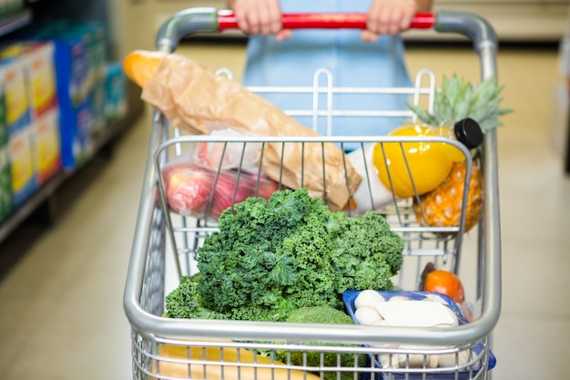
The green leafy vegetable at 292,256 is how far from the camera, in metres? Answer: 1.63 m
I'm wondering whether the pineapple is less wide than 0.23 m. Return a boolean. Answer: true
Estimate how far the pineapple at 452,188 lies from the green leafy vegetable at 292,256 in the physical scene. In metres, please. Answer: 0.35 m
